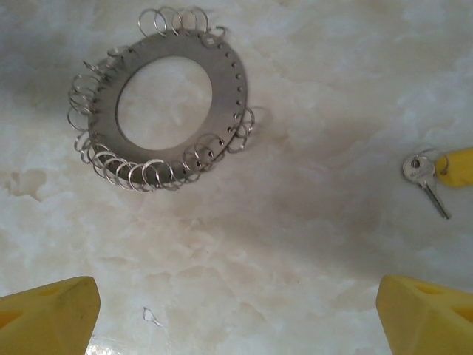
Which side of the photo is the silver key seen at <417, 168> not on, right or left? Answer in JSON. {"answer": "left"}
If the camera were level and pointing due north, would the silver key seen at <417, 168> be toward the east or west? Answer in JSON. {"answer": "east"}
